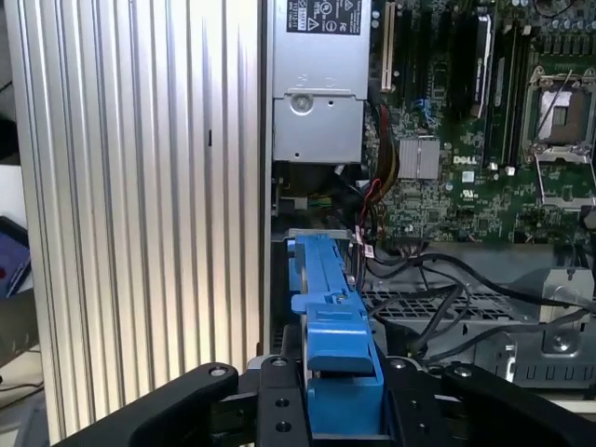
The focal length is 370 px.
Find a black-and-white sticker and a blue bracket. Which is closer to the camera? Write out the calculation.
Black-and-white sticker: pixel (309, 16), depth: about 25.5 cm
Blue bracket: pixel (345, 398), depth: about 10.4 cm
Comparison: 10.4 < 25.5
Answer: blue bracket
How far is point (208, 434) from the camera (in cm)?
10.3
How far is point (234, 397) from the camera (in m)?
0.103
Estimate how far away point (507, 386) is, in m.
0.102
